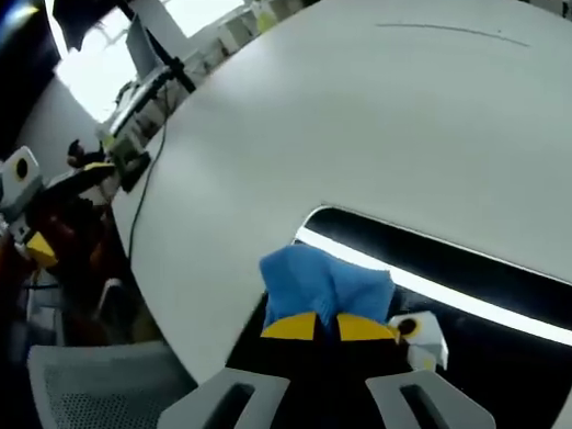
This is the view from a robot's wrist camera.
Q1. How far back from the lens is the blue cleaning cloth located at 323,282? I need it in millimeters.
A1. It's about 114 mm away.

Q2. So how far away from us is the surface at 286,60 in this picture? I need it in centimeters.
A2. Looks like 36.3 cm.

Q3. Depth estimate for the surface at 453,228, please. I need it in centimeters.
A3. Looks like 11.8 cm.

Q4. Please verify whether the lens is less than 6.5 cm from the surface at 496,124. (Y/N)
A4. N.

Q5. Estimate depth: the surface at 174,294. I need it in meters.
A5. It's about 0.208 m away.

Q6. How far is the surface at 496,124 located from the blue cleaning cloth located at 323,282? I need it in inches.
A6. Around 7.8 in.

